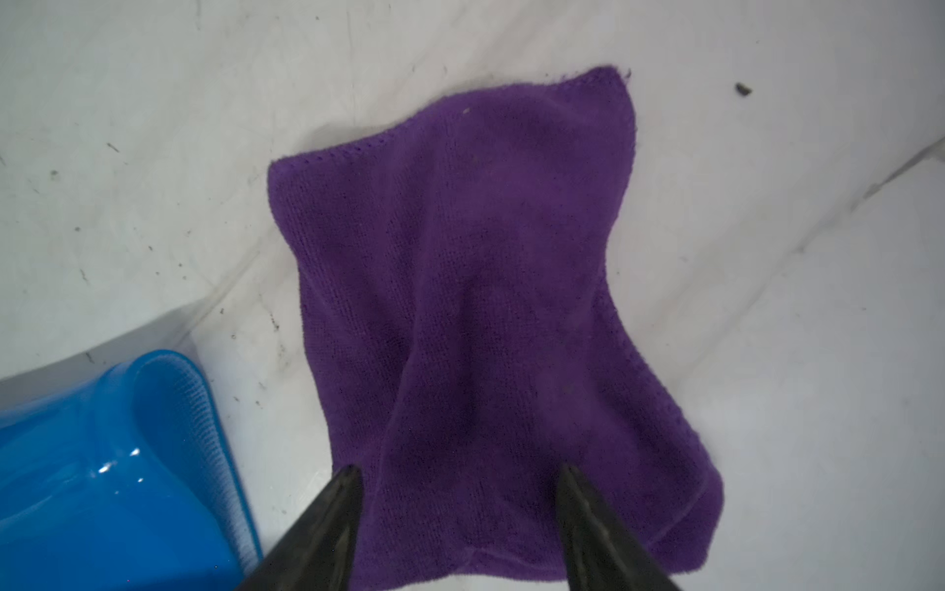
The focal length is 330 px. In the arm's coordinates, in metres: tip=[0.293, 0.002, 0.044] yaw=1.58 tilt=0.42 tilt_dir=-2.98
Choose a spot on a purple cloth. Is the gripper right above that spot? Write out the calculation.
Purple cloth: pixel (431, 376)
Spot straight below the gripper: (468, 432)
Gap right in the image ≈ -0.010 m
Gap up in the image ≈ 0.027 m
Image right, in the arm's axes = (cos(yaw), sin(yaw)) = (cos(1.58), sin(1.58)) = (-0.009, 1.000)
Image up, in the arm's axes = (-sin(yaw), cos(yaw)) = (-1.000, -0.009)
Move = gap right × image right + gap up × image up = -0.010 × (-0.009, 1.000) + 0.027 × (-1.000, -0.009) = (-0.027, -0.010) m
Target = tip + move = (0.293, 0.002) + (-0.027, -0.010) = (0.266, -0.008) m
Distance to move = √((-0.027)² + (-0.010)²) = 0.029 m
Lined up (within 0.02 m)? 0.029 ≥ 0.02, so no
